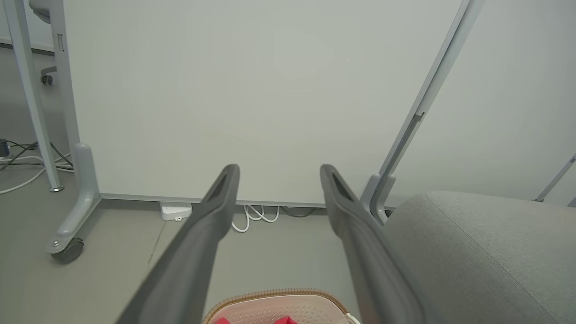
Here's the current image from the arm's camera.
In the real scene, the seat near [472, 252] and the surface at [217, 13] are separated by 753 mm, point to point.
The estimated distance from the surface at [391, 217] to the surface at [121, 299] is 734 mm.
The surface at [301, 283] lies at a distance from the surface at [124, 283] of about 457 mm.
From where the picture was taken, the seat near [472, 252] is about 435 mm away.
Going straight from the surface at [280, 106] to the surface at [40, 137] covers 736 mm.
From where the picture was taken, the surface at [301, 283] is about 632 mm away.
